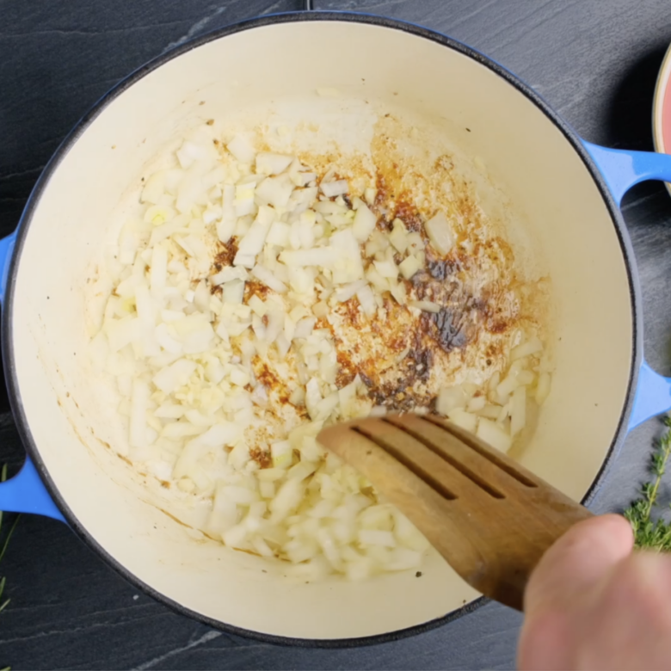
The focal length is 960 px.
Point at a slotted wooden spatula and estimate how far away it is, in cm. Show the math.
Position in the image: (459, 495)
Edges: (343, 423), (542, 552)
Span in pixels = √((542 − 343)² + (552 − 423)²) = 237 px
True span ≈ 9.0 cm
Depth = focal length × true span / span in pixels = 960 × 9.0 / 237 = 36.5 cm
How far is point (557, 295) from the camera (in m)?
0.460
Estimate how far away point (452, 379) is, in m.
0.481
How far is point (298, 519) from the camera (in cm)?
45.7
